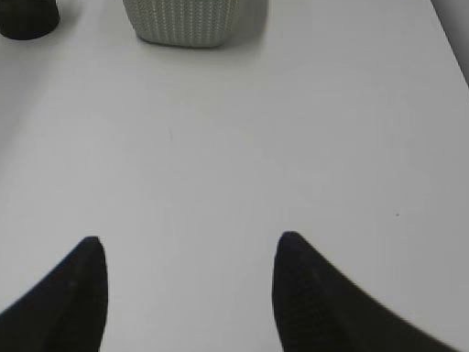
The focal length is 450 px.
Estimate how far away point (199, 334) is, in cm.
32.2
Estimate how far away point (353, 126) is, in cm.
45.2
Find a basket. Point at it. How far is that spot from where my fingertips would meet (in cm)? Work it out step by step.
Where the fingertips would meet: pixel (192, 270), depth ≈ 12.1 cm
Basket: pixel (200, 20), depth ≈ 49.4 cm
Forward = object depth - fingertip depth = 49.4 - 12.1 = 37.3 cm
Right of the fingertips ≈ 0.4 cm
Down from the fingertips ≈ -19.6 cm
Distance = sqrt(forward^2 + right^2 + down^2) = sqrt(37.3^2 + 0.4^2 + (-19.6)^2) = 42.1 cm
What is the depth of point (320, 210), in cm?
38.9
